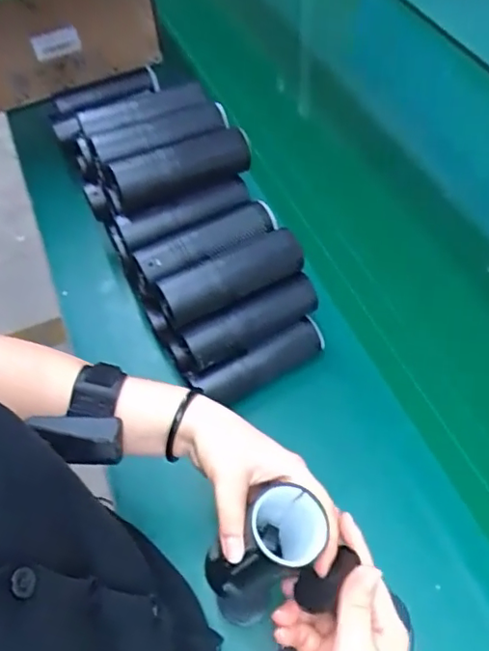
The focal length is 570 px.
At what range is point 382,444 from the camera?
0.643 metres

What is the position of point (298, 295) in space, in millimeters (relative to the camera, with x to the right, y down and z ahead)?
(63, -35, 661)

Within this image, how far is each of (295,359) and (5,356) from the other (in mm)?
352

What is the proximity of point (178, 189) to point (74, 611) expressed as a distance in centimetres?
50.1

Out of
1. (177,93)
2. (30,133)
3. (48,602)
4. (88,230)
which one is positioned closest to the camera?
(48,602)

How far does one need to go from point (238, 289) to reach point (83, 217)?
41.8 cm

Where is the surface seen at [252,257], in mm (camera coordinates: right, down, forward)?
(9, -75, 630)

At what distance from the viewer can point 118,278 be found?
0.835 metres

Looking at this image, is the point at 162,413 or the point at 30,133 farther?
the point at 30,133

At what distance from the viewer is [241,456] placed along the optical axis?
410 mm

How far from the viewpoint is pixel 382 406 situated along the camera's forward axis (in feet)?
2.191

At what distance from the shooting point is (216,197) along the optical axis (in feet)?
2.231

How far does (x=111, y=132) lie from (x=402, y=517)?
0.551 meters

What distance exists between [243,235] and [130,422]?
0.963 ft

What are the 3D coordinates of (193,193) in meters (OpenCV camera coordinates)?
(-0.060, -0.156, 0.672)

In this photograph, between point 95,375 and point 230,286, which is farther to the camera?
point 230,286

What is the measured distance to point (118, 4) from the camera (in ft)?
3.222

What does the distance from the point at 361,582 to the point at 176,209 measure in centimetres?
47.3

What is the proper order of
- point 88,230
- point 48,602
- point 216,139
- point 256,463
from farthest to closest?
point 88,230
point 216,139
point 256,463
point 48,602

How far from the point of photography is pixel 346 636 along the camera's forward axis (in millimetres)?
333

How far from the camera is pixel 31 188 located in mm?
990

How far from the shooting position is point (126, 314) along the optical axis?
0.783 m

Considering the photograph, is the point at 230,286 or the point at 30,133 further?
the point at 30,133
